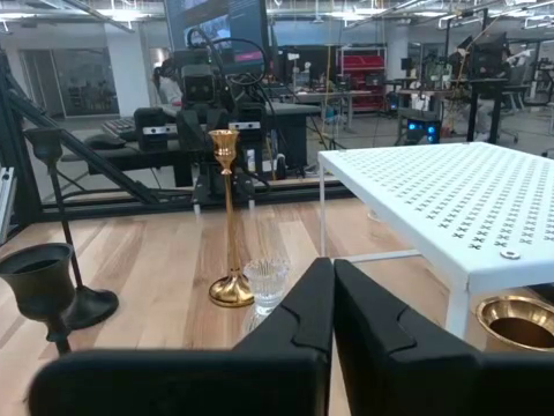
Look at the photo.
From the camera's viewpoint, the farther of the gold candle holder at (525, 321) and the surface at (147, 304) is the surface at (147, 304).
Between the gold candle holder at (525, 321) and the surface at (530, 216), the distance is thirteen centimetres.
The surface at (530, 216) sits twenty-three centimetres from the camera.
